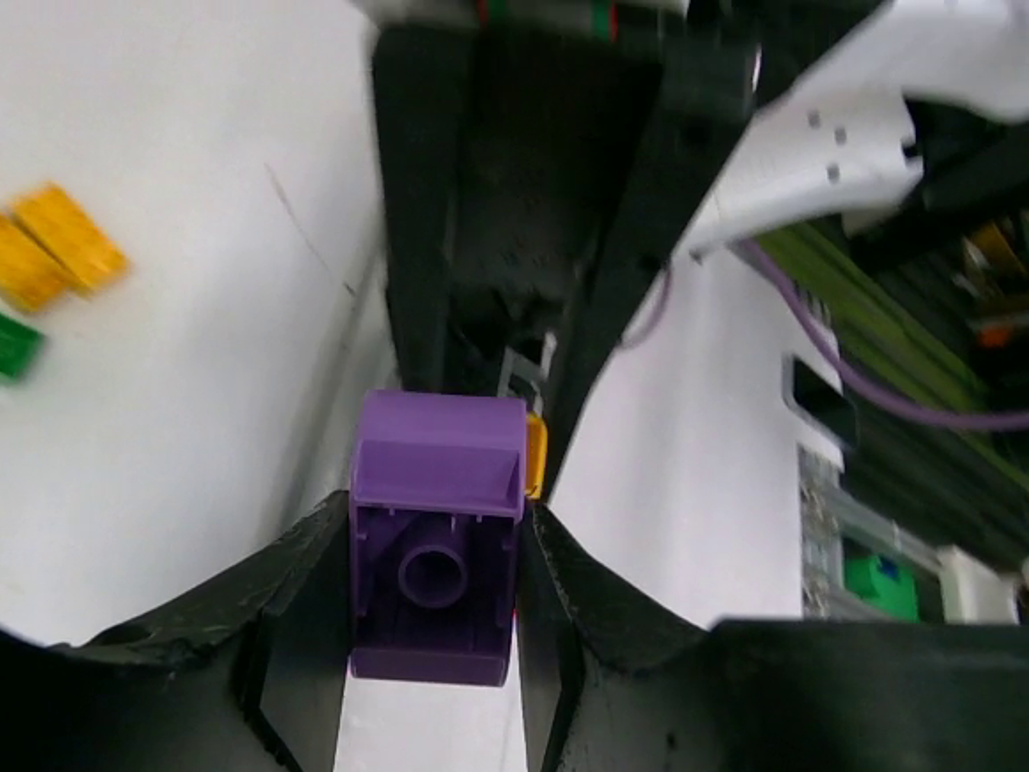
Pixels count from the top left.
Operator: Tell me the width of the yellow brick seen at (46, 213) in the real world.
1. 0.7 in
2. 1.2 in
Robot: 2.
